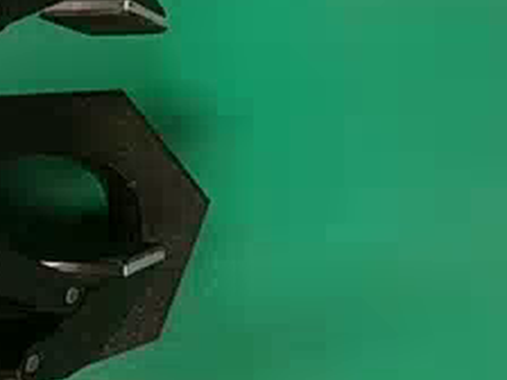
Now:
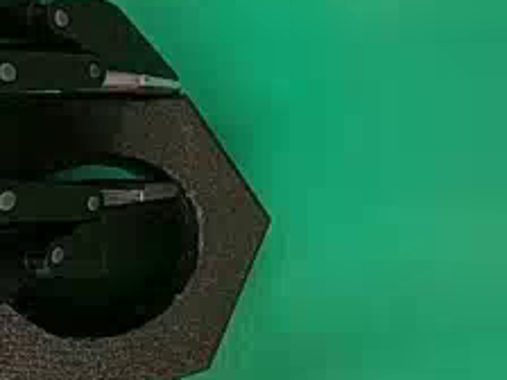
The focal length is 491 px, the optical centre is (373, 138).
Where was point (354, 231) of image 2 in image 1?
[314, 234]
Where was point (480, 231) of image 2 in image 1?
[438, 239]
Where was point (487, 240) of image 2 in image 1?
[444, 248]
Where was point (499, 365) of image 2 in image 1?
[446, 367]
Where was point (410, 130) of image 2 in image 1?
[377, 138]
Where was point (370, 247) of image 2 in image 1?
[329, 250]
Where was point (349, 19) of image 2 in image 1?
[324, 27]
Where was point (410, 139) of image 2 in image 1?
[376, 147]
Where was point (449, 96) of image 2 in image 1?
[417, 107]
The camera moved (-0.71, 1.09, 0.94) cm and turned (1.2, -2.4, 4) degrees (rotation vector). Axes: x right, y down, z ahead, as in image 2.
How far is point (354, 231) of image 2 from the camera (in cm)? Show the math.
Same point in image 1: (314, 234)
Lens distortion: small
Without the rotation = (314, 234) rotated by (-1.2, 2.4, -4) degrees = (342, 247)
Disparity in y = 247 - 231 = 16 px
Pixels from centre = 247 - 138 = 109 px
Depth = (focal length · move down - pixels from centre · move ahead) / disparity = (491 · 1.09 - 109 · 0.94) / 16 = (535.19 - 102.46) / 16 = 432.73 / 16 = 27.0 cm
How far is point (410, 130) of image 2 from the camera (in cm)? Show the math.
Same point in image 1: (377, 138)
Lens distortion: small
Without the rotation = (377, 138) rotated by (-1.2, 2.4, -4) degrees = (398, 147)
Disparity in y = 147 - 130 = 17 px
Pixels from centre = 147 - 138 = 9 px
Depth = (focal length · move down - pixels from centre · move ahead) / disparity = (491 · 1.09 - 9 · 0.94) / 17 = (535.19 - 8.46) / 17 = 526.73 / 17 = 31.0 cm
